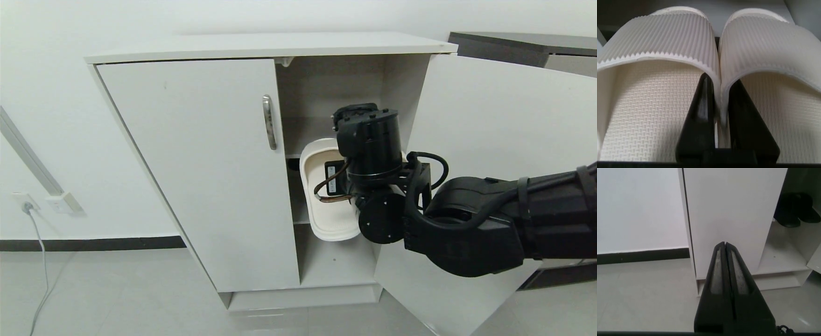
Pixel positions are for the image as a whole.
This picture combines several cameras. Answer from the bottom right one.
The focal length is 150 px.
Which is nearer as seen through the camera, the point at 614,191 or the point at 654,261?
the point at 614,191

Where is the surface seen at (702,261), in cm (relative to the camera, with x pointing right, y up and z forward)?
(-2.1, -3.0, 49.2)

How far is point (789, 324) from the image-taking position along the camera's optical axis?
1.909 feet

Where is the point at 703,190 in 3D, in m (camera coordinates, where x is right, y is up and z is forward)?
(-0.012, 0.137, 0.344)

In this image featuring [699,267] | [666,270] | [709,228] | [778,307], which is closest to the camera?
[709,228]

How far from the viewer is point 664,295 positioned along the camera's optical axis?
68.0 centimetres

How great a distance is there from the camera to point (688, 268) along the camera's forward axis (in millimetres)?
776

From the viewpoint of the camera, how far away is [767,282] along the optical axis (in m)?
0.685

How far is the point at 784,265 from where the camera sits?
2.034 feet

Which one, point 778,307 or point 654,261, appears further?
point 654,261

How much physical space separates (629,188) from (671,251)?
0.329 meters

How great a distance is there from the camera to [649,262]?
0.812m

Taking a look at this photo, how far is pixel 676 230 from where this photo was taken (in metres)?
0.720

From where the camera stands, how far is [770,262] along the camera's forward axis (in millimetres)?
632

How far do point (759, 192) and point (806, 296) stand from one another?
54.5 centimetres

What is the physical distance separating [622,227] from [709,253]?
45.7cm

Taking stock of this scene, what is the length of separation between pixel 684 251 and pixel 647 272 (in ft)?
0.688
